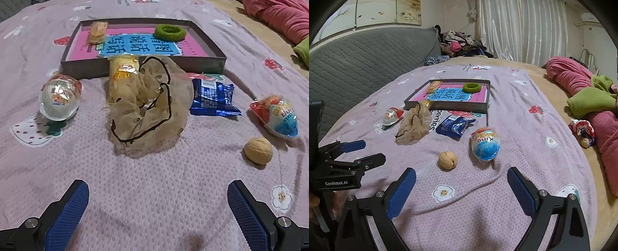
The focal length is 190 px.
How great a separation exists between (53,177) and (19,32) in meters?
0.547

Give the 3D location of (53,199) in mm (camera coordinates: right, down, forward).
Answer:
(-94, 68, 152)

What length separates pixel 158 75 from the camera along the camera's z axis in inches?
8.41

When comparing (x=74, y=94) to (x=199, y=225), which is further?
(x=74, y=94)

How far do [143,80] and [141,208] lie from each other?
14.0 centimetres

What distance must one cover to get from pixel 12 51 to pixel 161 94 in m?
0.426

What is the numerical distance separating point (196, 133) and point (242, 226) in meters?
0.143

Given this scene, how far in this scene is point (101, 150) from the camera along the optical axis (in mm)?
199

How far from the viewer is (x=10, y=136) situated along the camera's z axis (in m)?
0.195

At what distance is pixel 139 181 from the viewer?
6.88 inches

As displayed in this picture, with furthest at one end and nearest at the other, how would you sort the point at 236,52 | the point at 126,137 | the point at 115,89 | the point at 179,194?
the point at 236,52 > the point at 115,89 > the point at 126,137 > the point at 179,194

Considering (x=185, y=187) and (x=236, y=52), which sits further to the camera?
(x=236, y=52)

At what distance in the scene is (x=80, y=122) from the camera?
0.744ft

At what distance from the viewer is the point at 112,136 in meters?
0.214

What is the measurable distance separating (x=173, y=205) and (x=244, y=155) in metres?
0.103

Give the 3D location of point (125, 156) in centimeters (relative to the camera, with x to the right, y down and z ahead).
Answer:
(-3.0, 3.2, 19.5)

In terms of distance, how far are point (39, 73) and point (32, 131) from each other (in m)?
0.151

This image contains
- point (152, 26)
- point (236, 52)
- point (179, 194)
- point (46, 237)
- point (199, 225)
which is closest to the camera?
point (46, 237)

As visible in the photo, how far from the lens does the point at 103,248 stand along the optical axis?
128mm

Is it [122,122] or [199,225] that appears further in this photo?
[122,122]

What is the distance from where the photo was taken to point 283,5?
0.645 metres

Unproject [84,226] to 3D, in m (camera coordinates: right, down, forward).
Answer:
(-0.060, 0.085, 0.139)

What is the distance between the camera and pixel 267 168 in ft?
0.631
